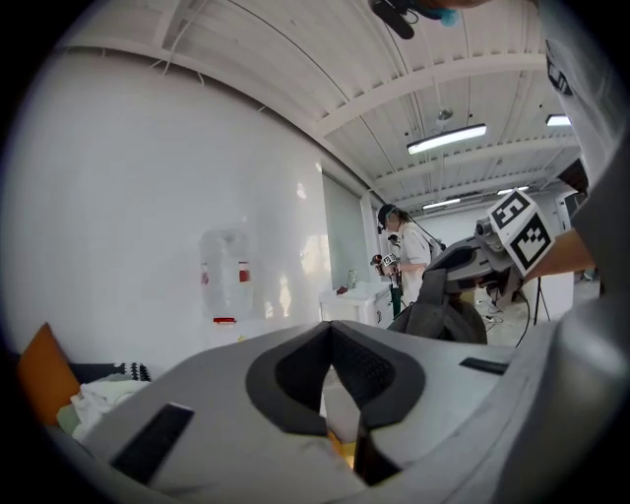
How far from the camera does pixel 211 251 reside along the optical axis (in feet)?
1.88

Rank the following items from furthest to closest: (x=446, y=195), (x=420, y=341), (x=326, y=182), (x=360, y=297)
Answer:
1. (x=446, y=195)
2. (x=326, y=182)
3. (x=360, y=297)
4. (x=420, y=341)

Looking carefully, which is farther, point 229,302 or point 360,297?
point 360,297

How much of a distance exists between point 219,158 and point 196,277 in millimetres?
753

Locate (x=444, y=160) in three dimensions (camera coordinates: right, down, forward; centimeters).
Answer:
(212.6, -148.8, 189.1)

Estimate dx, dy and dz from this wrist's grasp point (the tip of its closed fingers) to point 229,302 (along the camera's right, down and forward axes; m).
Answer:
(-0.419, 0.198, 0.475)

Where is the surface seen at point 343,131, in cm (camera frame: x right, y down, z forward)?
(28.2, -147.9, 159.9)

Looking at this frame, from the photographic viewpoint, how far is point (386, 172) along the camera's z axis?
2.45m

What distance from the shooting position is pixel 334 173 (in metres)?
2.07

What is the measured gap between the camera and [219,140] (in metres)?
0.77

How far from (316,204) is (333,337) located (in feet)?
5.05

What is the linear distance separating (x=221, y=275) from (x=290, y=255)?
625 millimetres

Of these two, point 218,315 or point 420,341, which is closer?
point 420,341

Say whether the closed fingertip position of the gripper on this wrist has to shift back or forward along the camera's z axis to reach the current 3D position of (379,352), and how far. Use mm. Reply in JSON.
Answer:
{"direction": "back", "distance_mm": 50}

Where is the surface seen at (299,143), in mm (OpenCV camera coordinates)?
(-236, -1164, 1452)

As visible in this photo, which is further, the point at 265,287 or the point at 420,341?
the point at 265,287

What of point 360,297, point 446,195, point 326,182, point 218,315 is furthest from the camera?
point 446,195

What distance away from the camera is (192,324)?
1.718 ft

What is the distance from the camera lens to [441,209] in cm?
318.8

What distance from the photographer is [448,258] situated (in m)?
0.20

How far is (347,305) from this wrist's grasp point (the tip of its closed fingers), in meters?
1.17

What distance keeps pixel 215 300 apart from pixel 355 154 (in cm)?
242.4

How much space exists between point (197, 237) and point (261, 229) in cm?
41.9

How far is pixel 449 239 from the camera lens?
3074 millimetres

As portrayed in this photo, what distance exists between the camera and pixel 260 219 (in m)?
0.99

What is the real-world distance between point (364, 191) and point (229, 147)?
2.56 metres

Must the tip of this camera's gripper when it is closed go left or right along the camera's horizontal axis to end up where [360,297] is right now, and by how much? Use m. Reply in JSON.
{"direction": "right", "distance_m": 0.341}
